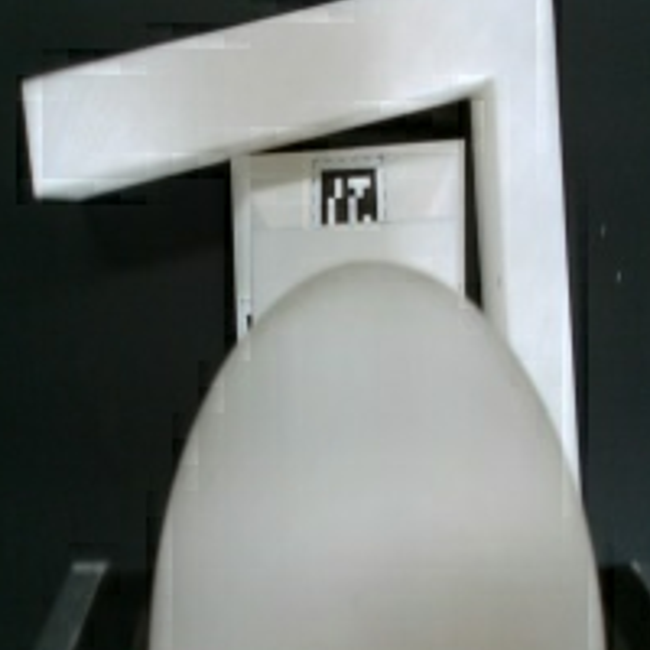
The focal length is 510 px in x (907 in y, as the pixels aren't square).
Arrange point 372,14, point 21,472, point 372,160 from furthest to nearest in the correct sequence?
1. point 21,472
2. point 372,160
3. point 372,14

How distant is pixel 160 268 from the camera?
0.20 metres

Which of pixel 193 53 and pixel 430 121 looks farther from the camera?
pixel 430 121

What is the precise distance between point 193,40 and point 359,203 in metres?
0.06

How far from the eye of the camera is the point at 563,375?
0.17 m

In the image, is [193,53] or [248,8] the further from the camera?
[248,8]

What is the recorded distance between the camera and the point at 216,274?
201 mm

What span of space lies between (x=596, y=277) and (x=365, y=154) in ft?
0.31

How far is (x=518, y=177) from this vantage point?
6.57 inches

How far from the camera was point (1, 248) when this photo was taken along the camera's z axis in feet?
0.67

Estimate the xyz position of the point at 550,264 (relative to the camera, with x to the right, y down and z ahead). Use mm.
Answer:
(75, -11, 169)

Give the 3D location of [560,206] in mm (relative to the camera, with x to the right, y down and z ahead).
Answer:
(77, -22, 168)

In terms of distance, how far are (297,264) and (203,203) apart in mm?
42

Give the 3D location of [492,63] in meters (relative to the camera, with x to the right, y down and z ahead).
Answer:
(0.054, -0.047, 0.164)

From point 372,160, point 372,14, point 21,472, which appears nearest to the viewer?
point 372,14

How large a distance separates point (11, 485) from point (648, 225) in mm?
257

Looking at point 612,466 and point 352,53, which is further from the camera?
point 612,466

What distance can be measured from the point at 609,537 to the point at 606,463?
0.02m

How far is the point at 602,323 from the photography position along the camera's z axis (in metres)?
0.20

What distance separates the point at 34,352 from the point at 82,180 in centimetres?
6.1

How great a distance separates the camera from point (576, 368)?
0.655 feet

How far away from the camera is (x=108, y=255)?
7.95 inches

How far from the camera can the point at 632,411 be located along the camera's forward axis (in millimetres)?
201
